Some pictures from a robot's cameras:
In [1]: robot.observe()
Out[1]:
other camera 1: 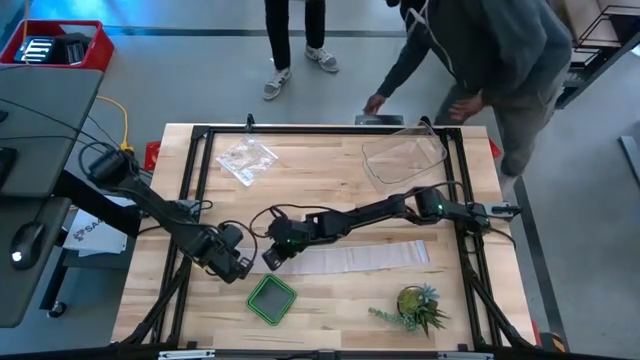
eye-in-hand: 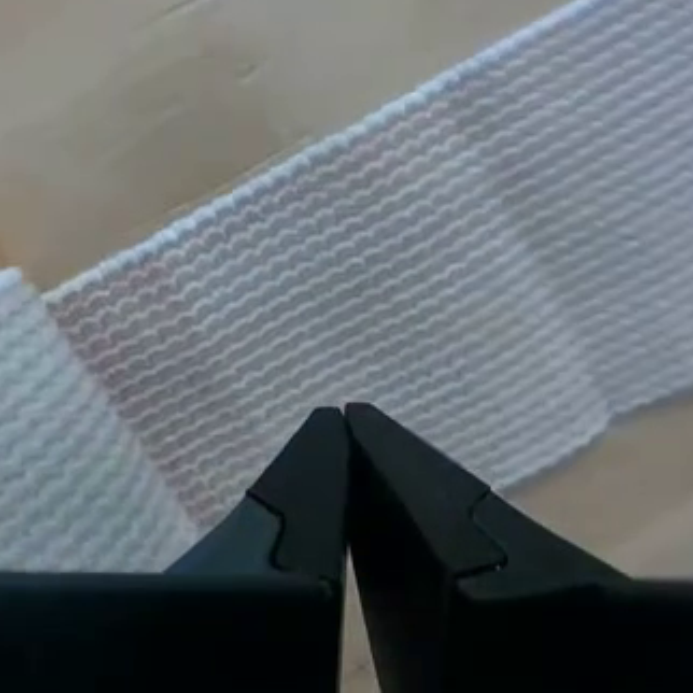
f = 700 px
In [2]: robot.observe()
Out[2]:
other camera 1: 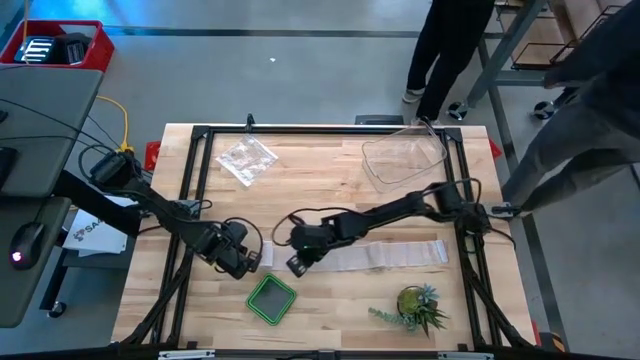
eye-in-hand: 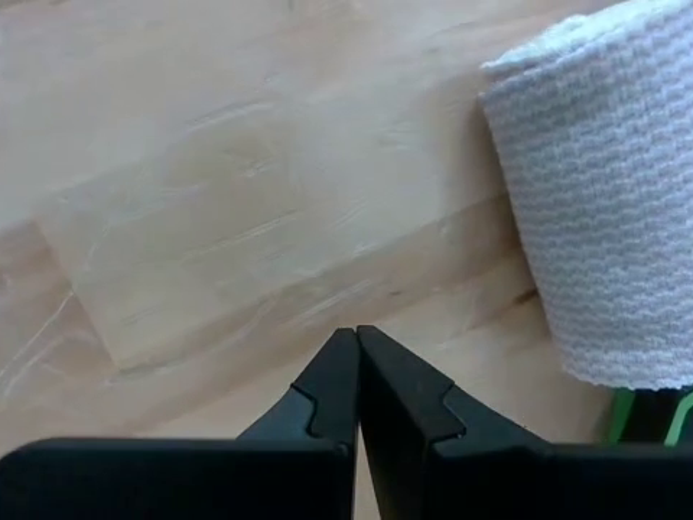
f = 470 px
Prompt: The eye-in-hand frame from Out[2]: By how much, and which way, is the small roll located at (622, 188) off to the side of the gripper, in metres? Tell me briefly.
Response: 0.060 m right or so.

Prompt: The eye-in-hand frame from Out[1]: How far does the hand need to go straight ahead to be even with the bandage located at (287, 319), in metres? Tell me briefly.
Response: Estimated 0.023 m.

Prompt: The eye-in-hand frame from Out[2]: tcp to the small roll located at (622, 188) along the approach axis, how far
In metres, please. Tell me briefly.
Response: Something like 0.007 m.

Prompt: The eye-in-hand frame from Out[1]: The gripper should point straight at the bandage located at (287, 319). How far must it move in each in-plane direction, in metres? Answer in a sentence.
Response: I'd say 0.007 m left and 0.011 m up.

